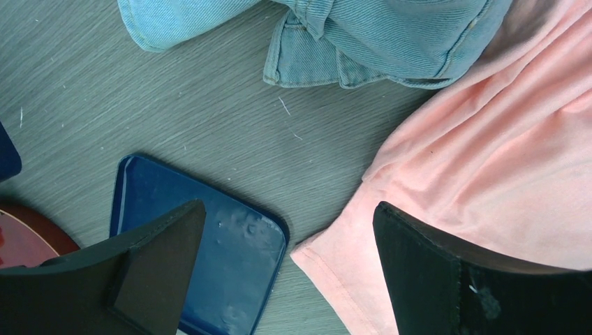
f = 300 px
distance from camera to the point at 417,226 - 107 millimeters
depth at the point at 550,165 - 182 millimeters
more distant: the point at 200,220 or the point at 438,100 - the point at 438,100
the point at 167,33 behind the point at 569,68 (depth) - 37 millimeters
measured distance the point at 569,68 to the point at 167,33 - 251 millimeters
